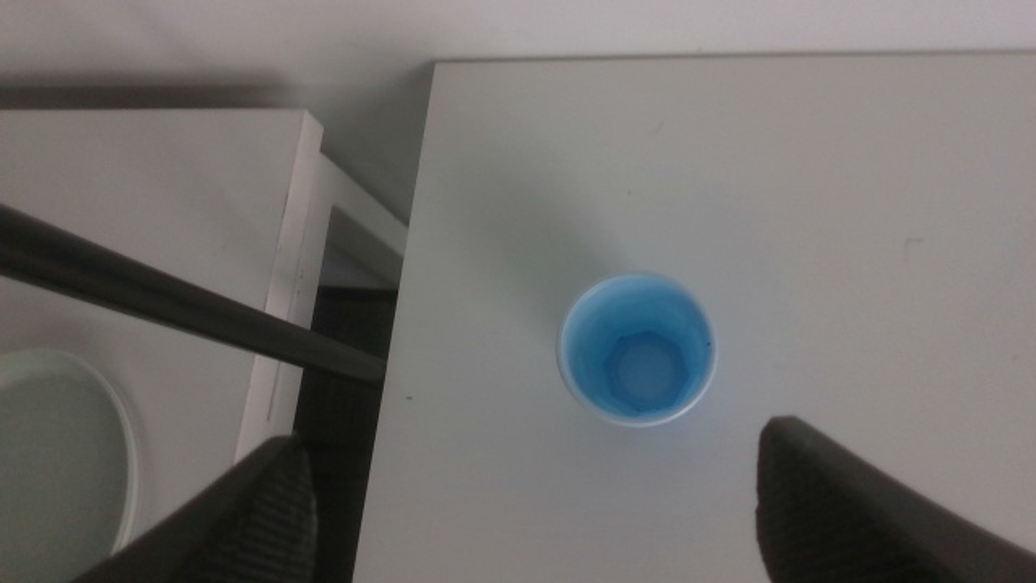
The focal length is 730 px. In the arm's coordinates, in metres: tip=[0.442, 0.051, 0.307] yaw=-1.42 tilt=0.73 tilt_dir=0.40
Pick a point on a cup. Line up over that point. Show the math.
Cup: pixel (636, 350)
Going straight down, the gripper lands at: (656, 511)
Error right in the image ≈ -0.002 m
Error up in the image ≈ 0.083 m
Image right, in the arm's axes = (cos(yaw), sin(yaw)) = (cos(-1.42), sin(-1.42)) = (0.150, -0.989)
Image up, in the arm's axes = (-sin(yaw), cos(yaw)) = (0.989, 0.150)
Move = error right * image right + error up * image up = -0.002 * (0.150, -0.989) + 0.083 * (0.989, 0.150) = (0.082, 0.014) m
Goal = tip + move = (0.442, 0.051) + (0.082, 0.014) = (0.524, 0.065) m
Distance to move = sqrt(0.082^2 + 0.014^2) = 0.083 m
Lined up already (within 0.02 m)? 0.083 >= 0.02, so no
